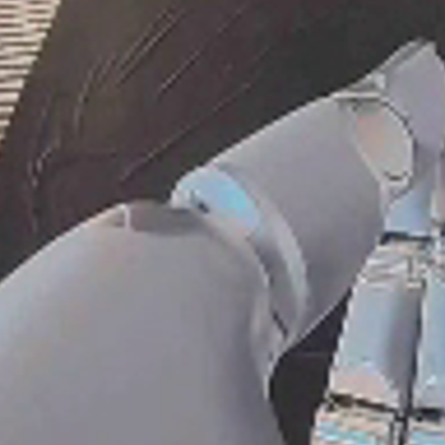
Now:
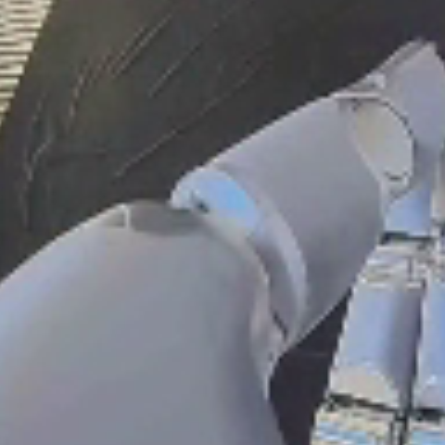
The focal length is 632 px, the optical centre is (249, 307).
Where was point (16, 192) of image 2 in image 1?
[22, 194]
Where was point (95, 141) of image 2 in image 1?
[101, 142]
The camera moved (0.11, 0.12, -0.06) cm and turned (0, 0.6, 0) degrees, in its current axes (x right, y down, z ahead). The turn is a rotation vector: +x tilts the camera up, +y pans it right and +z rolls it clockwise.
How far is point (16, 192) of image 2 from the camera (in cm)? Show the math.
Match in image 1: (22, 194)
Lens distortion: too large to triangulate
Depth by eye ≈ 115.3 cm
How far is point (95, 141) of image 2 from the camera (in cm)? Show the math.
Match in image 1: (101, 142)
Lens distortion: too large to triangulate
Depth by eye ≈ 113.8 cm
